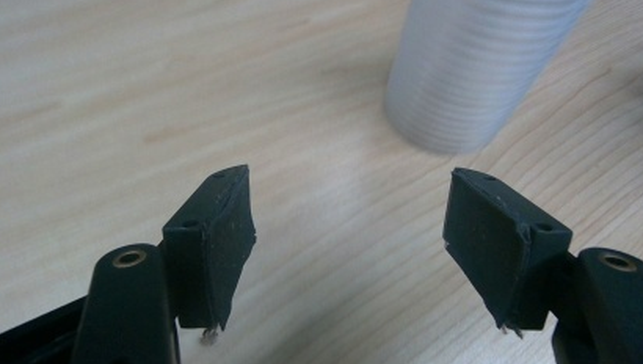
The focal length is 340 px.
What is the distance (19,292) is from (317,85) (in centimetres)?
18.3

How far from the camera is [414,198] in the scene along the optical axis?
177mm

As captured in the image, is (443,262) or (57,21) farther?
(57,21)

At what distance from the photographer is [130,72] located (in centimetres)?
21.9

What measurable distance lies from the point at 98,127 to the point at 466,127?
0.20 metres

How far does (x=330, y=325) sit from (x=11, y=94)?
0.23 metres

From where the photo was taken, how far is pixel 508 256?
7.5 centimetres

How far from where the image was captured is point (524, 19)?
4.96 inches

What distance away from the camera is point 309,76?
0.741ft

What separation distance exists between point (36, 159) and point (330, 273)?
0.17 metres

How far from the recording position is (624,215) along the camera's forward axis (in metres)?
0.18

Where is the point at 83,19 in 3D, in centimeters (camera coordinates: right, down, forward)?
(-17.7, -12.1, 24.9)

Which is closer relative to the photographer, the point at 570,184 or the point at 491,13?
the point at 491,13

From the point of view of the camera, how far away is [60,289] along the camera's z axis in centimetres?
14.2

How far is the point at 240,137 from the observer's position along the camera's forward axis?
194mm

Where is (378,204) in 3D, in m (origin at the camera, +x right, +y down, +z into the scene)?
(0.029, 0.012, 0.174)

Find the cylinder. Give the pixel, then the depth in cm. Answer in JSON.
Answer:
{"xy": [479, 63], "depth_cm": 14.3}

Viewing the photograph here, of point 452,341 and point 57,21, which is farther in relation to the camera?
point 57,21
